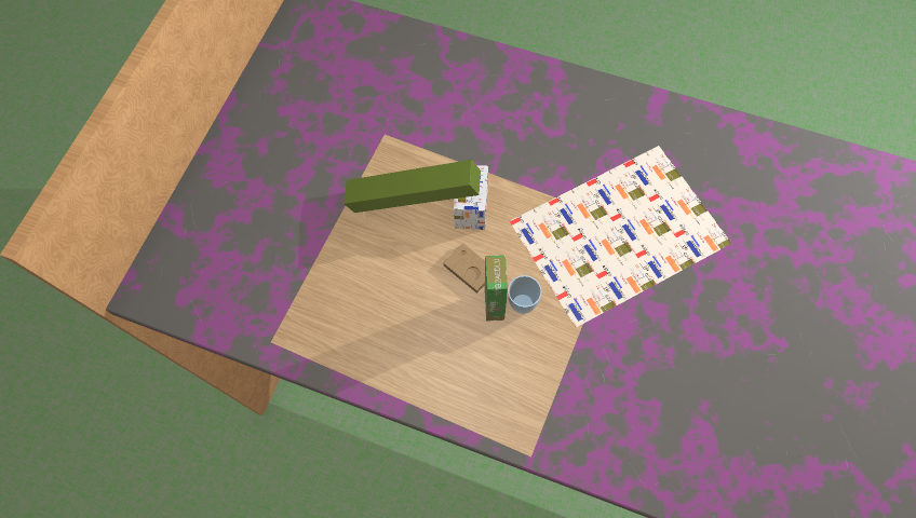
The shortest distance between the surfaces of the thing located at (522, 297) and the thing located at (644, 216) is 35 mm.
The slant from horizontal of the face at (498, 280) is 0°.
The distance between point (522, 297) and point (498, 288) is 156 mm.
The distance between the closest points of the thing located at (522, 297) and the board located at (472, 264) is 45 mm.
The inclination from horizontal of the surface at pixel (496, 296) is 90°.
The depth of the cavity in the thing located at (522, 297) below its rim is 60 mm.
